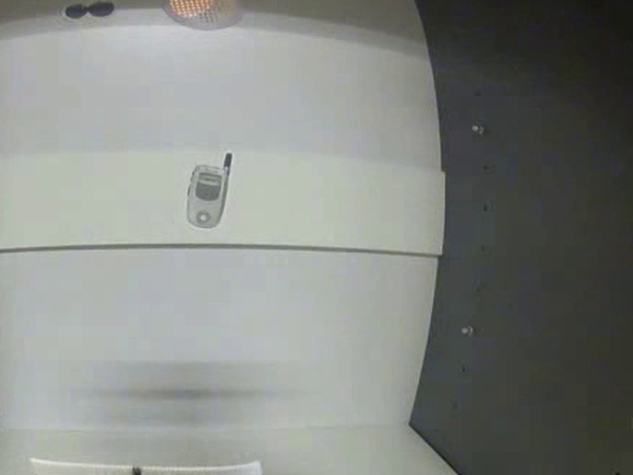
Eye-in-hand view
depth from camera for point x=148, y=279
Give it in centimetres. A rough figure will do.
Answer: 31 cm.
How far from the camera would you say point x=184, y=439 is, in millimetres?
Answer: 309 mm.
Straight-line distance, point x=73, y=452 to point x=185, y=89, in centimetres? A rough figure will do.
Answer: 31 cm.
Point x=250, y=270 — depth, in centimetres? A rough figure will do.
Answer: 33 cm.
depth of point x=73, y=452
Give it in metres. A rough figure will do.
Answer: 0.26 m.
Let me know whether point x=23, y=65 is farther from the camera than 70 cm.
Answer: No.
